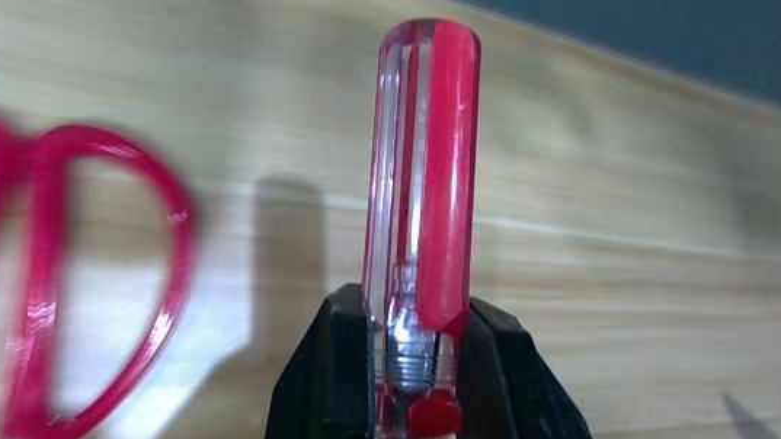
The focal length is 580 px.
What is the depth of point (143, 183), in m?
0.165
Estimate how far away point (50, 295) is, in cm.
14.6
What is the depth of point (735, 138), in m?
0.277
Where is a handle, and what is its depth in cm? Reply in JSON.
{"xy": [35, 428], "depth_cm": 13.6}
